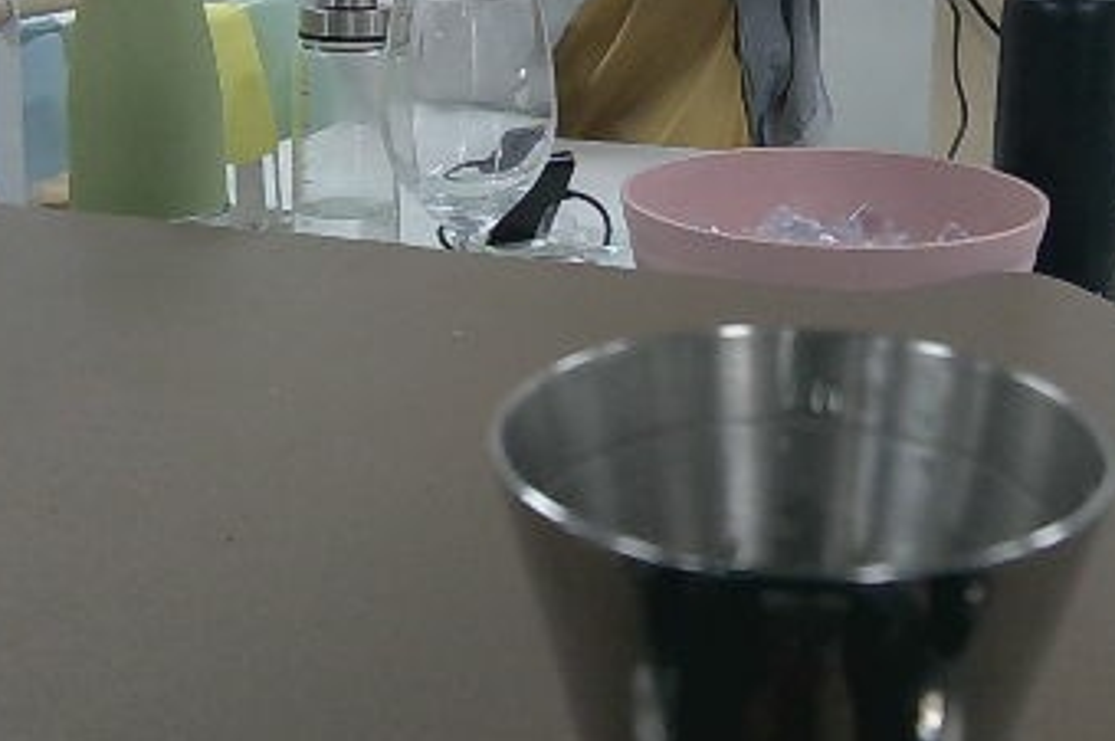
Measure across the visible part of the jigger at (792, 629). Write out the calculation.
True size ≈ 3.5 cm
Edges: (549, 629), (1051, 629)
Size in the image = 1051 - 549 = 502 px
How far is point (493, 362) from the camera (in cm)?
46.6
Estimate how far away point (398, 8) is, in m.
0.65
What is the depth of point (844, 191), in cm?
79.4
